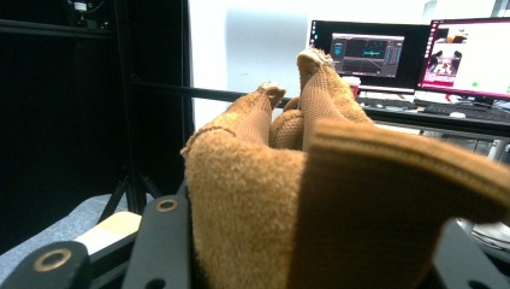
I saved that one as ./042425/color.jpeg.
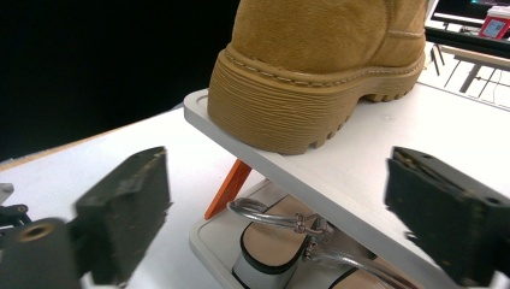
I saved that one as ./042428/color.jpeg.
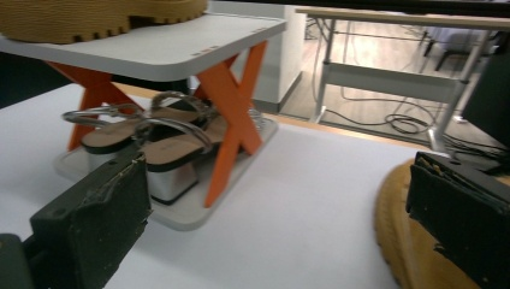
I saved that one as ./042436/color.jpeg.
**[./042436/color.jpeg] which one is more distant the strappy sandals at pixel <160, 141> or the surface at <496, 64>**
the surface at <496, 64>

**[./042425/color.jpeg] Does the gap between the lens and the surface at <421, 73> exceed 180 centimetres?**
no

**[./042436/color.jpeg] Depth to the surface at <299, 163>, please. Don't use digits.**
thirty-seven centimetres

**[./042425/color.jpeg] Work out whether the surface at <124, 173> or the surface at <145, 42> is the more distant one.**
the surface at <124, 173>

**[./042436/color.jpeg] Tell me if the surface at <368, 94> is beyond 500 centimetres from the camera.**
no

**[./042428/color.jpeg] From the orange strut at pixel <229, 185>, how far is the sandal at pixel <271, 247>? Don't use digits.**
nine centimetres

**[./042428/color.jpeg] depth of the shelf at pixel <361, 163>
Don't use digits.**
sixteen centimetres

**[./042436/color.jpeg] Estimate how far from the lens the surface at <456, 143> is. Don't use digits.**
one hundred fifty-eight centimetres

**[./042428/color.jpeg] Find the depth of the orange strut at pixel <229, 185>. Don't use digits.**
thirty centimetres

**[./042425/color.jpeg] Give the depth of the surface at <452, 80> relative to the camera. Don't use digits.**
one hundred thirty-two centimetres

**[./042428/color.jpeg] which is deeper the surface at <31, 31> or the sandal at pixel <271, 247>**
the surface at <31, 31>

